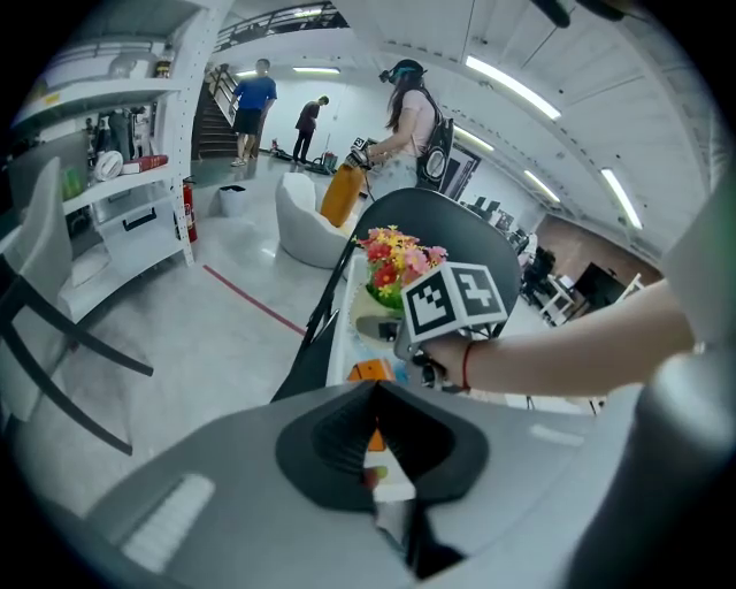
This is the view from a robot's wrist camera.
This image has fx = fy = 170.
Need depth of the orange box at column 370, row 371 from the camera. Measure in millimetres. Approx. 297 mm.
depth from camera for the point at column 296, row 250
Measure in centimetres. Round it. Approx. 115 cm.
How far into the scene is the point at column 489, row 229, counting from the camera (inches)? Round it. Approx. 14 in.
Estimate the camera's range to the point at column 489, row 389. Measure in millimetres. Approx. 145 mm.
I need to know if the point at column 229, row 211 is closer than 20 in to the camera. Nope.
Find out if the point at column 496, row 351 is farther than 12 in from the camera Nope.
